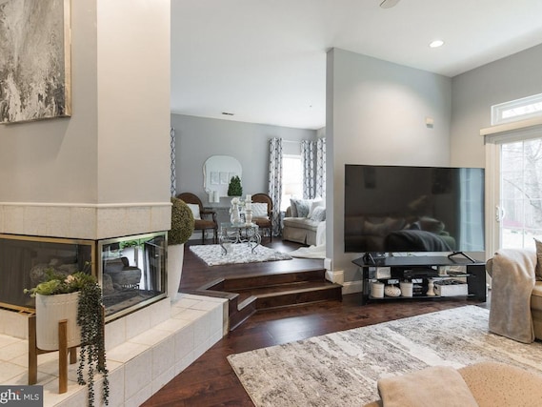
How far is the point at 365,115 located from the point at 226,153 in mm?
3896

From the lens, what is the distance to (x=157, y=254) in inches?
83.8

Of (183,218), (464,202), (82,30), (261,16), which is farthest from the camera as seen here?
(464,202)

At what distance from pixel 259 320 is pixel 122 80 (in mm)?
2190

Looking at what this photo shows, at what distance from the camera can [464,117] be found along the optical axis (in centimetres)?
393

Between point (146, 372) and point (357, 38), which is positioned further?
point (357, 38)

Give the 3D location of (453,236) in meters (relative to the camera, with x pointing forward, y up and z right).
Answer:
(3.37, -0.39, 2.13)

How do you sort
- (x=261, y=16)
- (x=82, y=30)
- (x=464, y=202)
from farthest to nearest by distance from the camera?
(x=464, y=202) → (x=261, y=16) → (x=82, y=30)

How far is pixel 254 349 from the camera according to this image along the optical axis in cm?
222

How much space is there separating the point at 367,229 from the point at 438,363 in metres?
1.48

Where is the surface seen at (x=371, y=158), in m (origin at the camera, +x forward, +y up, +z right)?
(3.59, 0.55, 1.23)

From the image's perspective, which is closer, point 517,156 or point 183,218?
point 183,218

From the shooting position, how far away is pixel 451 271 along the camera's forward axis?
3.41m

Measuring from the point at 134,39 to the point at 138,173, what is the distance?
82 cm

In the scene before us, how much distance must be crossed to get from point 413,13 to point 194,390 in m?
3.49

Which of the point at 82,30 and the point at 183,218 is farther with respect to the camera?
the point at 183,218

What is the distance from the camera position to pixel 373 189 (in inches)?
127

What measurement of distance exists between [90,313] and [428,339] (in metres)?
2.38

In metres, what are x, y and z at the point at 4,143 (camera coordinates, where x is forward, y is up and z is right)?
(1.99, 0.39, -1.72)

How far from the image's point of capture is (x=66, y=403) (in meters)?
1.33

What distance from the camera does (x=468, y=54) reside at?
3.46 meters

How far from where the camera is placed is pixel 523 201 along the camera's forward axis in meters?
3.39

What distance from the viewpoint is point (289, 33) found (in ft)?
10.1
